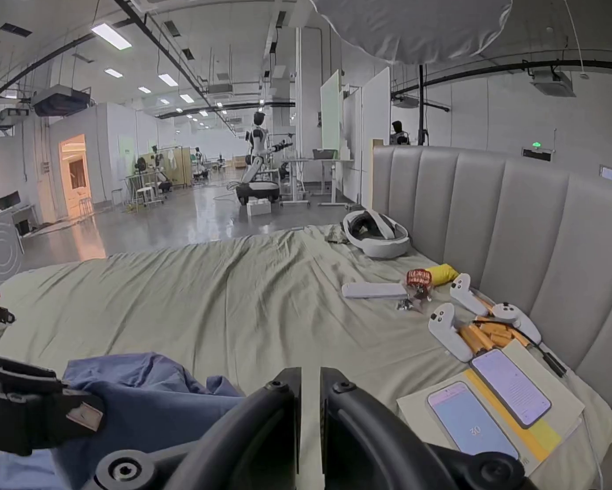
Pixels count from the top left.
**More than 0.03 m between the camera and the surface at <218, 446>? Write 1 for yes and 0 for no.**
1

**I want to know how far the surface at <218, 446> is from the surface at <217, 238>. Give it in m. Answer in a sentence.**
The 3D distance between the surface at <218, 446> and the surface at <217, 238> comes to 2.79 m.

**Can you measure the surface at <219, 236> to the surface at <472, 85>? Give it in m. Answer in a sentence.**
The real-world distance between the surface at <219, 236> and the surface at <472, 85> is approximately 7.14 m.

**Calculate the distance from the surface at <358, 363> to the surface at <131, 217>. Give it in m. Answer in a sentence.**
The surface at <358, 363> and the surface at <131, 217> sit about 5.18 m from each other.

**Which would the camera see as farther away: the surface at <217, 238> or the surface at <358, 363>? Answer in a sentence.**
Out of the surface at <217, 238> and the surface at <358, 363>, the one further from the camera is the surface at <217, 238>.

**0.1 m — is the surface at <351, 465> closer than that to the camera? Write 1 for yes and 0 for no.**
1

**depth from camera for the surface at <219, 236>
Give it in m. Tell me briefly.**
The depth of the surface at <219, 236> is 2.75 m.

